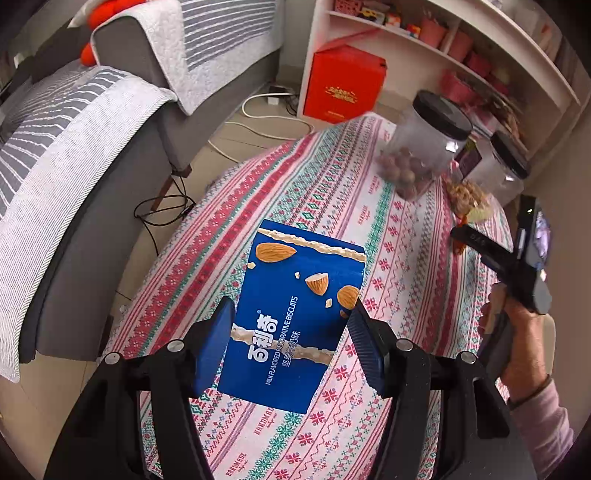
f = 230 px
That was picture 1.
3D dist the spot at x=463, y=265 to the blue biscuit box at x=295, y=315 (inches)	13.4
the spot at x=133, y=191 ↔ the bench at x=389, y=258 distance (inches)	20.9
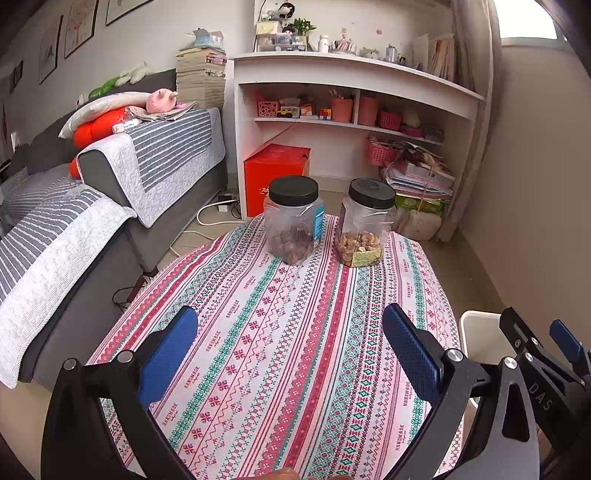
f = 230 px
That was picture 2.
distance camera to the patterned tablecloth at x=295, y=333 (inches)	13.9
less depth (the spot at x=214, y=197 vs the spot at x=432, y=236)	spot at x=432, y=236
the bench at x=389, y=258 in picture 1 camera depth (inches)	11.3
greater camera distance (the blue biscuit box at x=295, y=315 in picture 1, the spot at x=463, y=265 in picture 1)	spot at x=463, y=265 in picture 1
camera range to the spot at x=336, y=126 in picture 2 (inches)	45.1
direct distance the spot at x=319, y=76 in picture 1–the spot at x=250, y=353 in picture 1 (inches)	34.7
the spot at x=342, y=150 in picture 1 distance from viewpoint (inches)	15.1
